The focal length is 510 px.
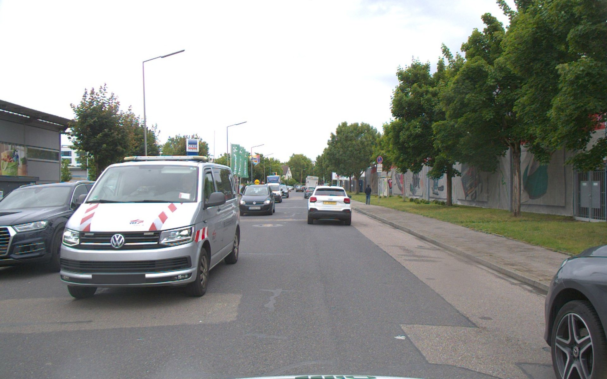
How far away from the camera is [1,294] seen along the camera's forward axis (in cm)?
786

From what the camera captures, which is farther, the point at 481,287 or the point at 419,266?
the point at 419,266

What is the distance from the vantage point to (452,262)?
1115 cm

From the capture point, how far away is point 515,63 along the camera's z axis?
574 inches

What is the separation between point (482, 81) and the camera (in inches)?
836

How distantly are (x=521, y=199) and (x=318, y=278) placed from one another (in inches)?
641

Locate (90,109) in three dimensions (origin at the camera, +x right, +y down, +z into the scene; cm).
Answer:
(-1131, -383, 2648)

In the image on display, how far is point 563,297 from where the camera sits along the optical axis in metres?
4.19

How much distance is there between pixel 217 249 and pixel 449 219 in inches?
607

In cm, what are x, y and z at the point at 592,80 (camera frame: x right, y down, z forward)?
(656, -232, 1178)

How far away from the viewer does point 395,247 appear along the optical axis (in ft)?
44.1

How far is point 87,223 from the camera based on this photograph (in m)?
6.89

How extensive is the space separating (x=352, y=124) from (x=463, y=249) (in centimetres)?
6478

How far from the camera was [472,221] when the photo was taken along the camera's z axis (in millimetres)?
20402

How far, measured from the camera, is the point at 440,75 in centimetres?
3049

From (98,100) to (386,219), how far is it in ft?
52.4

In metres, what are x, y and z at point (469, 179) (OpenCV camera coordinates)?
(10.84, -0.46, 34.44)

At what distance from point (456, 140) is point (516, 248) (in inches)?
441

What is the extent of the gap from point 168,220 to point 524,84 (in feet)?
40.4

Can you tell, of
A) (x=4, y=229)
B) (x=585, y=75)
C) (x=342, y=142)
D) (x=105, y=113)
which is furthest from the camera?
(x=342, y=142)

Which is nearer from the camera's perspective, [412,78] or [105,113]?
[105,113]

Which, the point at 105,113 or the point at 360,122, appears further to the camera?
the point at 360,122

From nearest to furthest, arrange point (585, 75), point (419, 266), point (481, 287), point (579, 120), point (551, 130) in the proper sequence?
point (481, 287) → point (419, 266) → point (585, 75) → point (579, 120) → point (551, 130)
